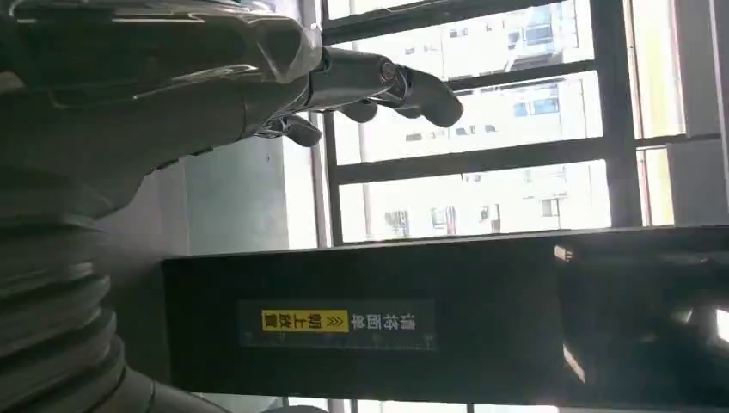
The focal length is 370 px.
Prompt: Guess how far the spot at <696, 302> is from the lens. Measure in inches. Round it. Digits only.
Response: 11

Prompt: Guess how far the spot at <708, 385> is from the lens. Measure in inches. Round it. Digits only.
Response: 11

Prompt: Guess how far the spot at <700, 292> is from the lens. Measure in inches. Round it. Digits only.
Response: 11

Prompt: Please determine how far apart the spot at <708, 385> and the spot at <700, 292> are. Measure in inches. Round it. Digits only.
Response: 3

